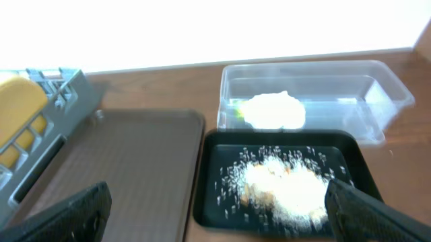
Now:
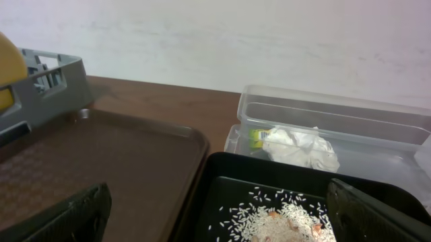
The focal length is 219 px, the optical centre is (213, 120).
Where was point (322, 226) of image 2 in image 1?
[291, 167]
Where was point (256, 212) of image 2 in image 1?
[245, 166]
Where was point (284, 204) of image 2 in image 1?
[265, 157]
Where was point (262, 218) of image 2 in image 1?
[250, 170]
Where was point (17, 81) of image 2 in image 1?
[44, 107]
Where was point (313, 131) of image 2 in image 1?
[282, 96]
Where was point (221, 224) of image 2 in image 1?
[223, 179]
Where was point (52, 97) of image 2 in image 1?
[70, 109]
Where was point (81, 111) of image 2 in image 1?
[96, 112]
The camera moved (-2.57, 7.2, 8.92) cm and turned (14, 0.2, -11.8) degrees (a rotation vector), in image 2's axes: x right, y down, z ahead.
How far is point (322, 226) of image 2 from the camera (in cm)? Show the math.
In image 1: (291, 167)
Lens distortion: small
Corrected for the turn = (291, 167) rotated by (-14, -0.2, 11.8) degrees = (280, 244)
Disparity in x = 280 - 322 = -42 px
Pixels from centre = 280 - 213 = 67 px
Depth = (focal length × move right - pixels from centre × move ahead) / disparity = (219 × (-2.57) - 67 × 8.92) / (-42) = (-562.83 - 597.64) / (-42) = -1160.47 / (-42) = 27.6 cm
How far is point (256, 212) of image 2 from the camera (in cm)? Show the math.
In image 1: (245, 166)
Lens distortion: small
Corrected for the turn = (245, 166) rotated by (-14, -0.2, 11.8) degrees = (230, 232)
Disparity in x = 230 - 256 = -26 px
Pixels from centre = 230 - 213 = 17 px
Depth = (focal length × move right - pixels from centre × move ahead) / disparity = (219 × (-2.57) - 17 × 8.92) / (-26) = (-562.83 - 151.64) / (-26) = -714.47 / (-26) = 27.5 cm
